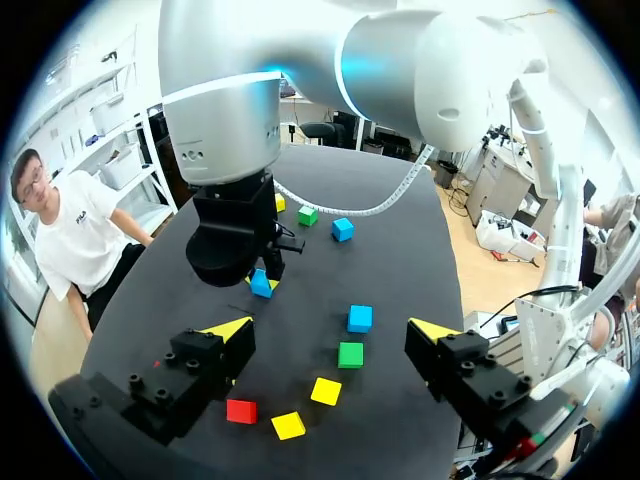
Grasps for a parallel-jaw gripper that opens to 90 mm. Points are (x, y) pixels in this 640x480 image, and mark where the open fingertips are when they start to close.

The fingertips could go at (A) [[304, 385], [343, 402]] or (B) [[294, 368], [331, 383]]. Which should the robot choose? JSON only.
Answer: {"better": "A", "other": "finger_hits_object"}

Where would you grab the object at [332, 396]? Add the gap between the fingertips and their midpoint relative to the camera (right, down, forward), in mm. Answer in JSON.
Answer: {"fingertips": [[306, 386], [344, 397]], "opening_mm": 51, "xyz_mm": [-5, 188, 220]}

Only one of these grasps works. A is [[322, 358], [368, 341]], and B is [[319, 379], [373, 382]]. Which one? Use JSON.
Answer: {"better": "A", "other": "misses"}

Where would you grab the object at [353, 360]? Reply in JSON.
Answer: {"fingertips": [[329, 357], [367, 357]]}

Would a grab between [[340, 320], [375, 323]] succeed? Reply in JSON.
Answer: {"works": true}

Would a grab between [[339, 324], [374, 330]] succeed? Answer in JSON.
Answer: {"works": true}

